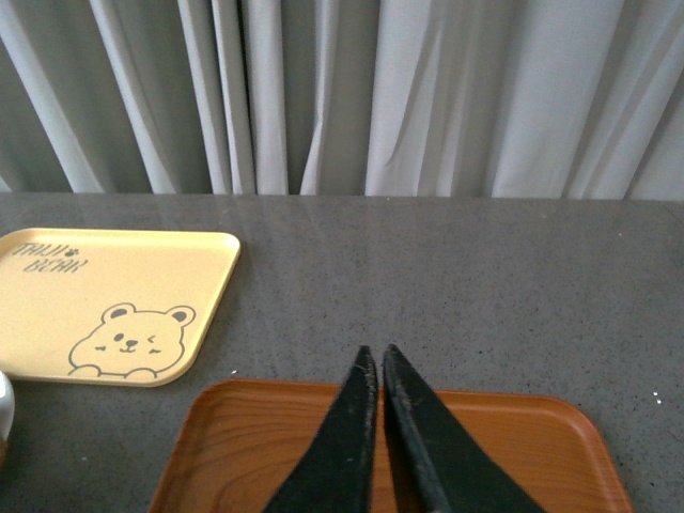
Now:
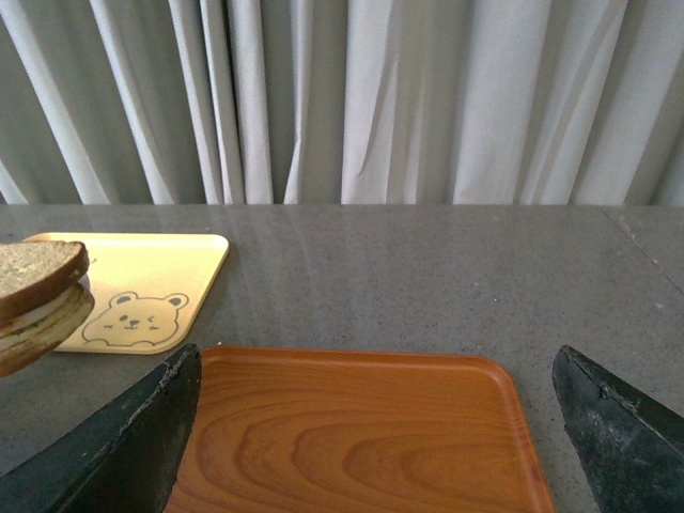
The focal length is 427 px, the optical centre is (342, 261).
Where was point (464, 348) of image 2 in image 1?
[529, 383]
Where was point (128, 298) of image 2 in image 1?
[124, 311]
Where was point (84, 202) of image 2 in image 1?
[75, 190]
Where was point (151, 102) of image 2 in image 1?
[148, 76]
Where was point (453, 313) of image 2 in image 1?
[510, 335]
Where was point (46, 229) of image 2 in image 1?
[31, 222]
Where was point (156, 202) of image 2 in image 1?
[156, 191]
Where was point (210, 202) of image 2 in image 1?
[216, 191]
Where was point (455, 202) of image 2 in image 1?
[495, 195]
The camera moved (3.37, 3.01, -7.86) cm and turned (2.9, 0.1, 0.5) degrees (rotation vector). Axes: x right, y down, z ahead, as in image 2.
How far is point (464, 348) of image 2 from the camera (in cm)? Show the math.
In image 1: (529, 383)
Lens distortion: small
With the camera's turn undone = (529, 383) rotated by (-2.9, -0.1, -0.5) degrees = (532, 405)
Disparity in x = 532 - 464 = 68 px
Pixels from centre = 532 - 342 = 190 px
Depth = (focal length * move right - pixels from centre * move ahead) / disparity = (427 * 3.37 - 190 * (-7.86)) / 68 = (1438.99 - (-1493.4)) / 68 = 2932.39 / 68 = 43.1 cm
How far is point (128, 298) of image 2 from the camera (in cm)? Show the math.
In image 1: (124, 311)
Lens distortion: small
With the camera's turn undone = (124, 311) rotated by (-2.9, -0.1, -0.5) degrees = (122, 335)
Disparity in y = 335 - 298 = 37 px
Pixels from centre = 335 - 261 = 74 px
Depth = (focal length * move down - pixels from centre * move ahead) / disparity = (427 * 3.01 - 74 * (-7.86)) / 37 = (1285.27 - (-581.64)) / 37 = 1866.91 / 37 = 50.5 cm
